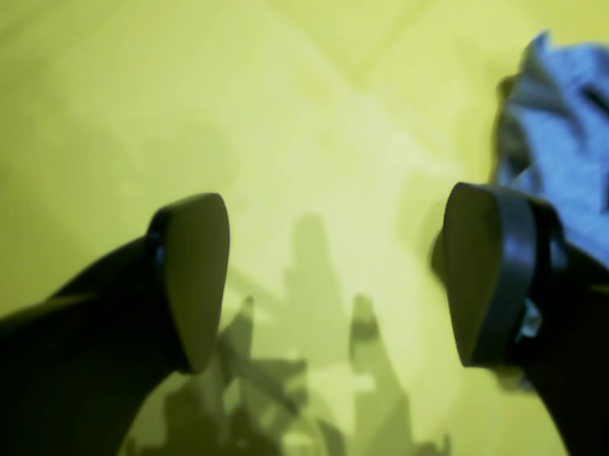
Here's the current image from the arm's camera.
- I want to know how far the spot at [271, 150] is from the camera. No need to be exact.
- 0.30 m
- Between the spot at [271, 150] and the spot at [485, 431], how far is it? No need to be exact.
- 0.23 m
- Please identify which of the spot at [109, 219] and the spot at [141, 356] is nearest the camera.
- the spot at [141, 356]
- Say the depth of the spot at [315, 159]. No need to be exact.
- 0.30 m
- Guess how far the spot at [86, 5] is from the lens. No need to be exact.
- 0.34 m
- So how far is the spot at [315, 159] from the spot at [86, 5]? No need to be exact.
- 0.21 m
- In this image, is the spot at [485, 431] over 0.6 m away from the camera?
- nope
